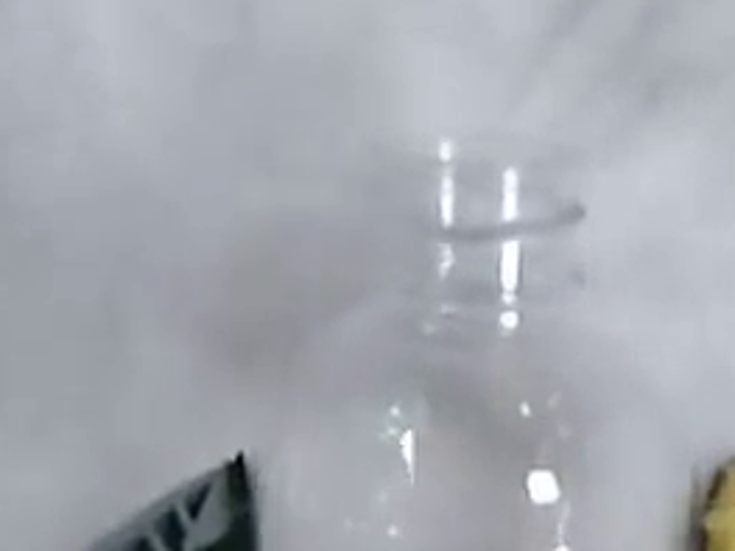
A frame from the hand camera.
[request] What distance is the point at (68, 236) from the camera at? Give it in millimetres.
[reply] 139 millimetres
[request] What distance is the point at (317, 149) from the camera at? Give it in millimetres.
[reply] 138 millimetres
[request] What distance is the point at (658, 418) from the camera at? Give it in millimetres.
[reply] 143 millimetres
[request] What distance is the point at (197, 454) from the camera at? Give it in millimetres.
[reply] 144 millimetres
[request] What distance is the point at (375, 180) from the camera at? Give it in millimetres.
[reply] 139 millimetres
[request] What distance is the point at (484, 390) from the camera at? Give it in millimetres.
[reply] 137 millimetres
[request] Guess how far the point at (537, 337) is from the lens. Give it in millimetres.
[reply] 141 millimetres
